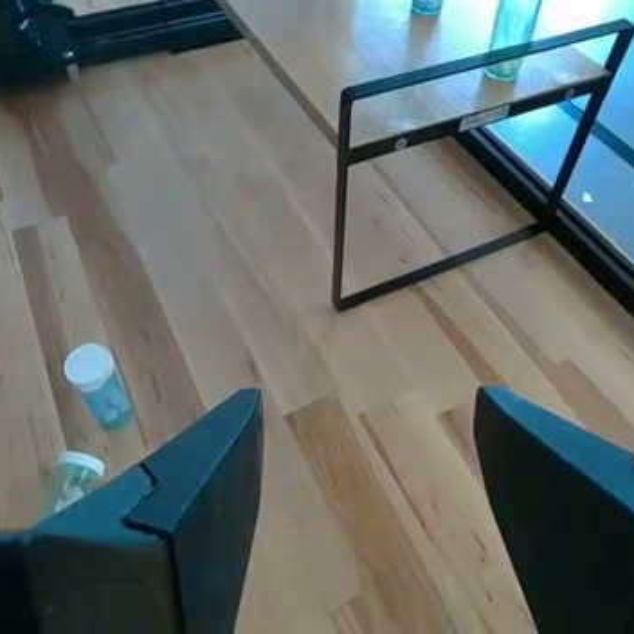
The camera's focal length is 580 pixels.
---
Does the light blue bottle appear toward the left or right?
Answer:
Left.
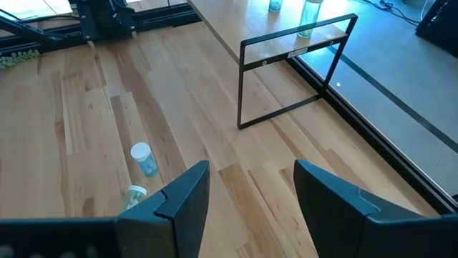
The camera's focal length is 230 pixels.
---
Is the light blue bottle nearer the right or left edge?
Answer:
Left.
